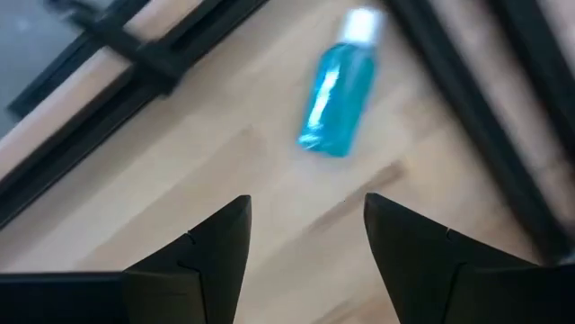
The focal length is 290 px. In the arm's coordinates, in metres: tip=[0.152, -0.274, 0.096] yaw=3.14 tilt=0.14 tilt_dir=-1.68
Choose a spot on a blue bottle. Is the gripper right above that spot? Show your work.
Blue bottle: at (348, 64)
Where the gripper would land: (298, 154)
Offset right in the image ~ 0.030 m
Offset up in the image ~ 0.060 m
Image right, in the arm's axes = (cos(yaw), sin(yaw)) = (cos(3.14), sin(3.14)) = (-1.000, 0.002)
Image up, in the arm's axes = (-sin(yaw), cos(yaw)) = (-0.002, -1.000)
Move = offset right * image right + offset up * image up = 0.030 * (-1.000, 0.002) + 0.060 * (-0.002, -1.000) = (-0.030, -0.060) m
Goal = tip + move = (0.152, -0.274) + (-0.030, -0.060) = (0.122, -0.334) m
Distance to move = sqrt((-0.030)**2 + (-0.060)**2) = 0.067 m
Lined up (within 0.02 m)? 0.067 >= 0.02, so no
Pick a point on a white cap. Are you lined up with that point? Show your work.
White cap: at (362, 28)
Where the gripper would land: (298, 154)
Offset right in the image ~ 0.038 m
Offset up in the image ~ 0.082 m
Image right, in the arm's axes = (cos(yaw), sin(yaw)) = (cos(3.14), sin(3.14)) = (-1.000, 0.002)
Image up, in the arm's axes = (-sin(yaw), cos(yaw)) = (-0.002, -1.000)
Move = offset right * image right + offset up * image up = 0.038 * (-1.000, 0.002) + 0.082 * (-0.002, -1.000) = (-0.038, -0.082) m
Goal = tip + move = (0.152, -0.274) + (-0.038, -0.082) = (0.114, -0.356) m
Distance to move = sqrt((-0.038)**2 + (-0.082)**2) = 0.090 m
Lined up (within 0.02 m)? 0.090 >= 0.02, so no
